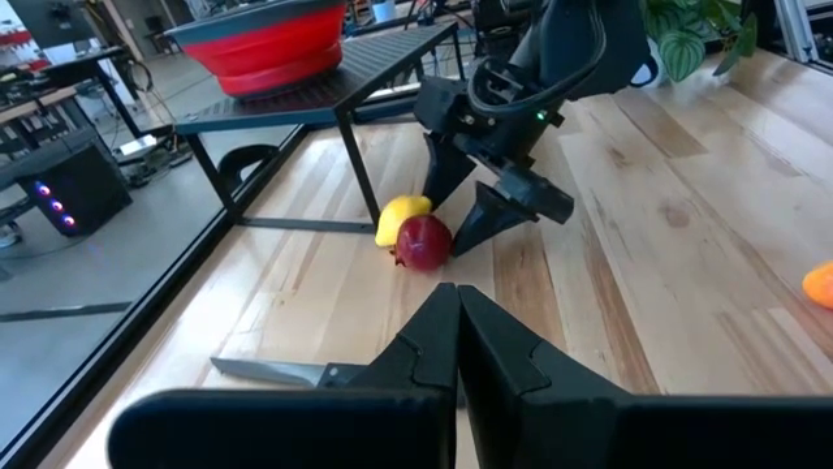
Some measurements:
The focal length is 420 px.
Operator: Would the yellow fruit at <409, 206> be too far for the gripper if its fingertips can move just 73 cm?
Robot: no
Operator: Is the straight-line distance from the robot's fingertips to the red fruit at <423, 240> more than 50 cm?
Robot: no
